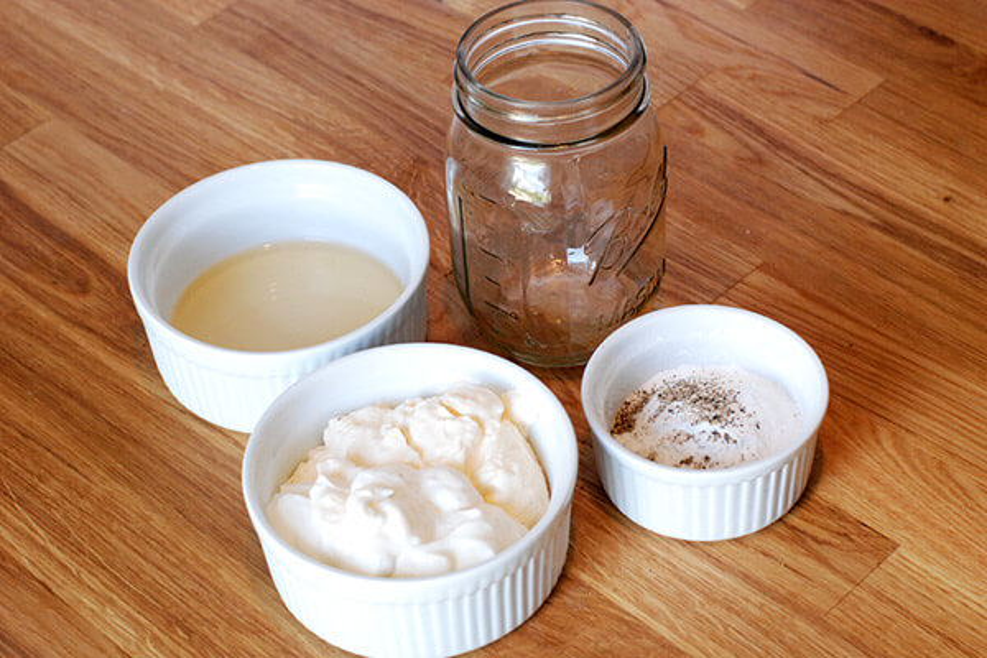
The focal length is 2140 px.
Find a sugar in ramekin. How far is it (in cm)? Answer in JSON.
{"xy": [714, 486], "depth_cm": 70.0}
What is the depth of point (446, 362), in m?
0.733
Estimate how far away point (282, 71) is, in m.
0.921
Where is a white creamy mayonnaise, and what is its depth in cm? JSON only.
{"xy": [415, 487], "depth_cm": 68.5}
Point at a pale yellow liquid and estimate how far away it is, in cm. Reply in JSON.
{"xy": [285, 296], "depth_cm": 79.1}
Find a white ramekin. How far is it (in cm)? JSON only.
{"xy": [255, 226], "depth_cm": 81.0}
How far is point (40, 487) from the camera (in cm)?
75.2
